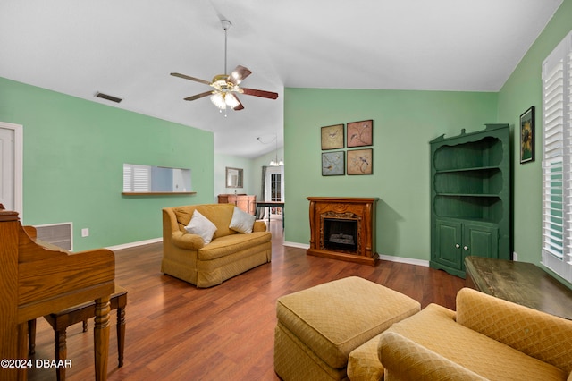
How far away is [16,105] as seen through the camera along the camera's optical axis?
3256mm

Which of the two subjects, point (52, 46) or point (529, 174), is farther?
point (52, 46)

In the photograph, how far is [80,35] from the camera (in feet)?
8.73

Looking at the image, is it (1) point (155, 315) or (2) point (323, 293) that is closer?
(2) point (323, 293)

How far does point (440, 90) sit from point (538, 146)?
1736 mm

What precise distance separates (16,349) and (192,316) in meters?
1.31

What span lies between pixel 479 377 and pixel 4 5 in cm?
403

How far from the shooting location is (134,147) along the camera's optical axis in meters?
4.52

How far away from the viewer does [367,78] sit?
348cm

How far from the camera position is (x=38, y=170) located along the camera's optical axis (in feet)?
11.3

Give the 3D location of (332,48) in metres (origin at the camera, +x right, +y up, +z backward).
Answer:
(0.54, 1.65, -2.87)

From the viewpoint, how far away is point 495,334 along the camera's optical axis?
3.48ft

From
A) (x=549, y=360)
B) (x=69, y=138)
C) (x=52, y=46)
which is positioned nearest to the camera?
(x=549, y=360)

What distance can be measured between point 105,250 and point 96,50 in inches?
119

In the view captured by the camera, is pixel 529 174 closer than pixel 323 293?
No

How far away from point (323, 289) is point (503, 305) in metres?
0.85

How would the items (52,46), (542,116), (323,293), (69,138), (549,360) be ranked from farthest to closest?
(69,138)
(52,46)
(542,116)
(323,293)
(549,360)

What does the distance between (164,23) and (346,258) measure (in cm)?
375

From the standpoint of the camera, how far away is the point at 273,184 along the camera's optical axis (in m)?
9.73

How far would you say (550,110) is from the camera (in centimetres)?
167

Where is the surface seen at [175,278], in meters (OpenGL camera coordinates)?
(-1.31, -1.04, -2.91)

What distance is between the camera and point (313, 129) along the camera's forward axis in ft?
14.3

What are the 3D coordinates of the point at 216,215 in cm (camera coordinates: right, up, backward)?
(-95, -35, -336)
